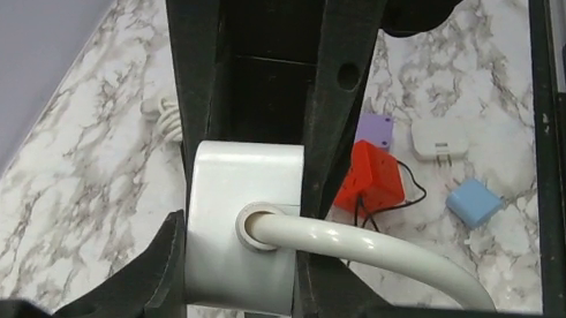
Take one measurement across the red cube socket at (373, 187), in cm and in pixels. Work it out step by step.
Physical size ≈ 6.8 cm
Edges: (365, 210), (386, 152)
Size in the image = sqrt((386 - 365)^2 + (210 - 152)^2) = 62 px
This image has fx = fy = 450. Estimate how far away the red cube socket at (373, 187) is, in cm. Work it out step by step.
Depth = focal length * physical size / size in the image = 450 * 6.8 / 62 = 49.4 cm
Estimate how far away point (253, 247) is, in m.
0.12
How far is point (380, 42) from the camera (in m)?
0.68
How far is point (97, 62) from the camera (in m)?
0.76
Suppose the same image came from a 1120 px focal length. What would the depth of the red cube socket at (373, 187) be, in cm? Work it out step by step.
Depth = focal length * physical size / size in the image = 1120 * 6.8 / 62 = 122.8 cm
